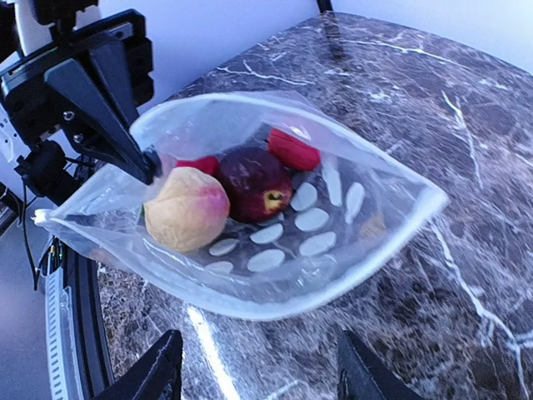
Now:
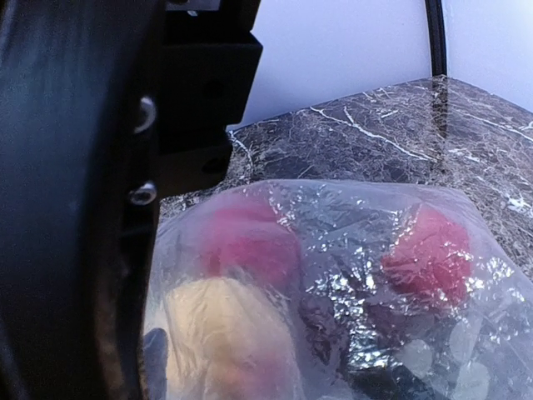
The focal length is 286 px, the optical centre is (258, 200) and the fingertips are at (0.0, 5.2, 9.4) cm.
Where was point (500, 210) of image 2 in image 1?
[362, 104]
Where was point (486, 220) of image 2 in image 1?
[351, 113]
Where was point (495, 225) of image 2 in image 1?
[357, 115]
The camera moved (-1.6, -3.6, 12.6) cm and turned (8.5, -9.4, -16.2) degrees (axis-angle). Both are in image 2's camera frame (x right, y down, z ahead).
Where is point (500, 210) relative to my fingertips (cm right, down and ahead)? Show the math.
Match in image 1: (362, 104)
Lens distortion: too large to triangulate
Depth by eye ≈ 21.1 cm
Right of the camera ≈ 23.7 cm
Down from the camera ≈ 1.0 cm
From the fingertips = (right, down, depth) - fingertips = (23.7, 1.0, 21.1) - (0.0, 5.2, 9.4) = (23.7, -4.2, 11.7) cm
Is that point where the fingertips would close? no
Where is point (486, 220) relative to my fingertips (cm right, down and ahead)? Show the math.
Match in image 1: (351, 113)
Lens distortion: too large to triangulate
Depth by eye ≈ 20.9 cm
Right of the camera ≈ 21.4 cm
Down from the camera ≈ 1.9 cm
From the fingertips = (right, down, depth) - fingertips = (21.4, 1.9, 20.9) - (0.0, 5.2, 9.4) = (21.4, -3.3, 11.5) cm
Is that point where the fingertips would close? no
